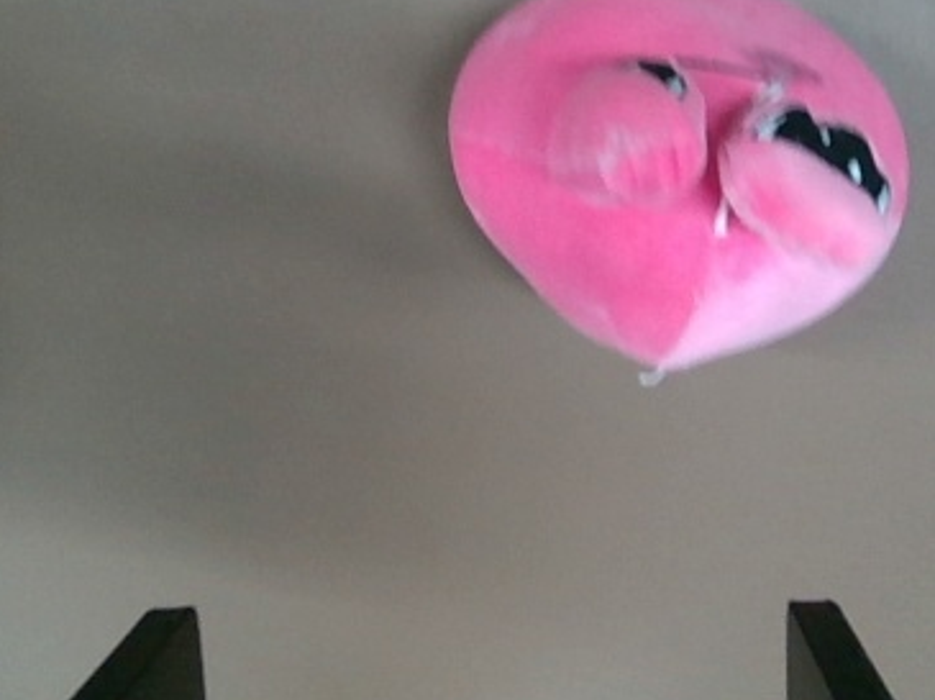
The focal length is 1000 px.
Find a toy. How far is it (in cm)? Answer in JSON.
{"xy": [685, 160], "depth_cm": 29.1}
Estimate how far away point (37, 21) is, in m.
0.475
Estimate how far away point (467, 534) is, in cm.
53.9
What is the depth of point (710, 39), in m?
0.350
